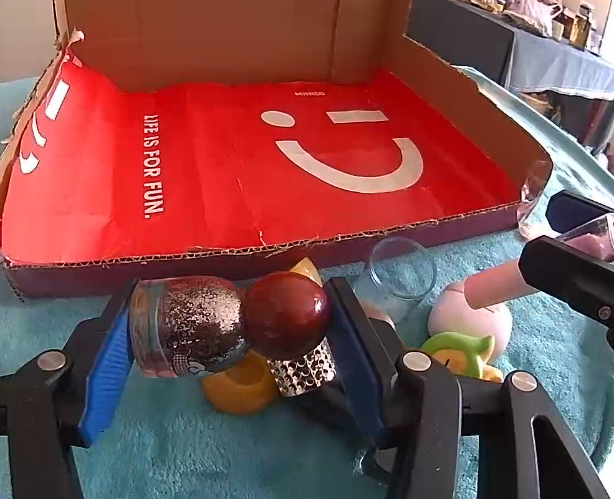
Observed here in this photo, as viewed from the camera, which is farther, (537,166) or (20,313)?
(537,166)

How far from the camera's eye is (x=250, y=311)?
0.103 metres

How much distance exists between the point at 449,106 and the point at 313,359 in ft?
0.936

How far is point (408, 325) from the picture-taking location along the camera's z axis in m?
0.215

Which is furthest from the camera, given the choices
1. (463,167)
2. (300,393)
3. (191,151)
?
(463,167)

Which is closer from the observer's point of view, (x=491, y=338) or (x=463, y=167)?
(x=491, y=338)

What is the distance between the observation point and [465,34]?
1.115 meters

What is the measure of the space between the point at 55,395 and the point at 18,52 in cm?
156.6

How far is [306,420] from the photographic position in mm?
168

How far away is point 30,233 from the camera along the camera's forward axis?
16.9cm

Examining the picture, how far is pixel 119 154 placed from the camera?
0.269 metres

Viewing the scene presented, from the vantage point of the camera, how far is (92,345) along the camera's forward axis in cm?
7.9

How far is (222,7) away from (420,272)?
29.9 centimetres

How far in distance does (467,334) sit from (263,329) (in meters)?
0.134

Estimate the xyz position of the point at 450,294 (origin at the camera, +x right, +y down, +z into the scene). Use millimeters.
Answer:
(82, 27, 208)

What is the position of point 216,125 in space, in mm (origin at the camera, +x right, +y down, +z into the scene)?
(-77, -107, 314)

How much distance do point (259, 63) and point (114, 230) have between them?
0.253 meters

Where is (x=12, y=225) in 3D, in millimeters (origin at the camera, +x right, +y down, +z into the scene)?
(-144, -7, 149)

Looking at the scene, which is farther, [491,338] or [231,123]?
[231,123]

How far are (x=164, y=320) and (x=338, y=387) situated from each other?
0.102 metres

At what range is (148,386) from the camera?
162 mm

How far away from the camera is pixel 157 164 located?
0.269 m

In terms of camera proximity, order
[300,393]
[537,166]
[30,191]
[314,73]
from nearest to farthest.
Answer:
[300,393], [30,191], [537,166], [314,73]
